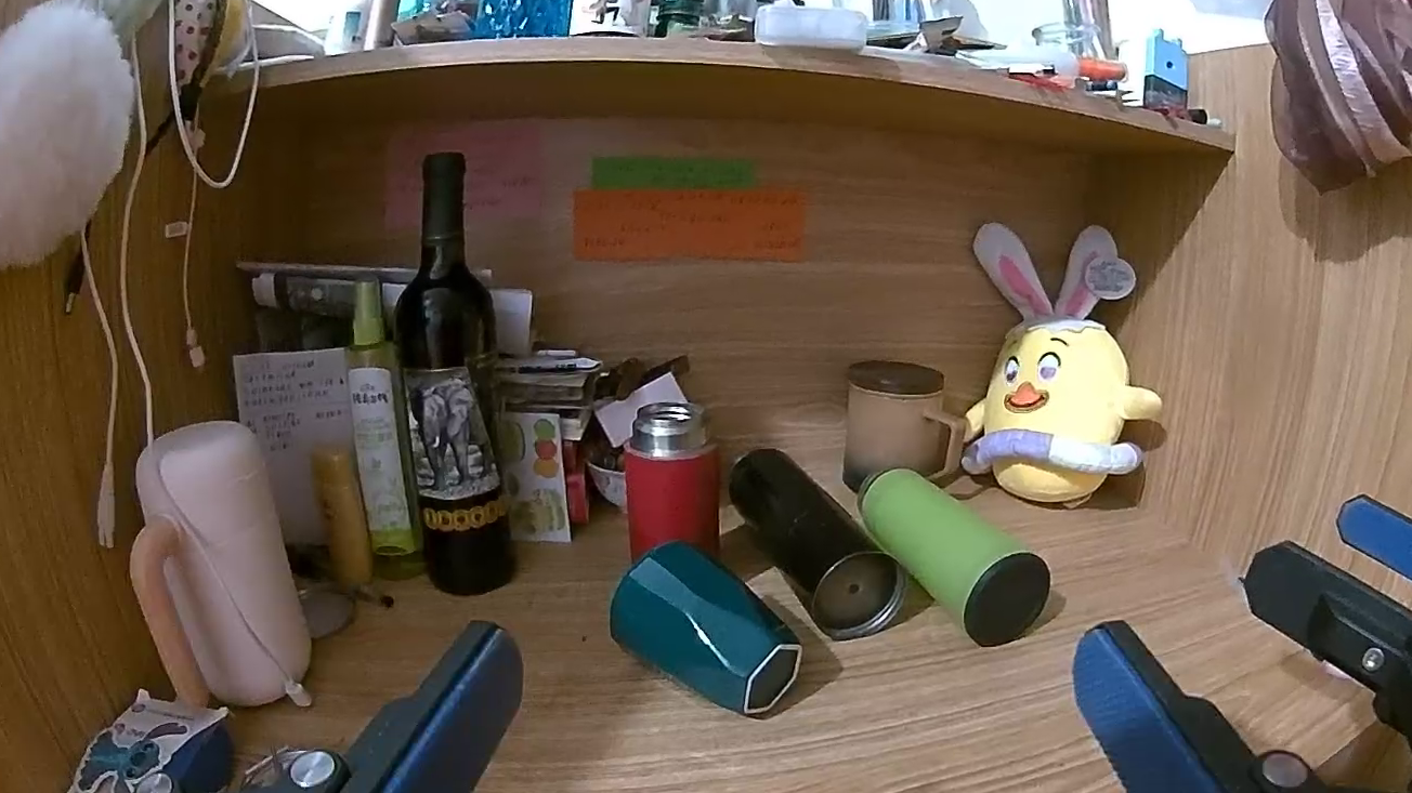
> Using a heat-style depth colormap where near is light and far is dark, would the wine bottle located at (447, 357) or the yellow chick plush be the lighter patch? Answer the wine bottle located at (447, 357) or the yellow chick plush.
the wine bottle
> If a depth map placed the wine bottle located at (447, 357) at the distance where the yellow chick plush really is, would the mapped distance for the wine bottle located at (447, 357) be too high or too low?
too high
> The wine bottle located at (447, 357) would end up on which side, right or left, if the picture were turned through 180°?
right
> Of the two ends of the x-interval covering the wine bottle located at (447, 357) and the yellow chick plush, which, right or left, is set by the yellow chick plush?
right
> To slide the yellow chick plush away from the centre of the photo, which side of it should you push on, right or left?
left
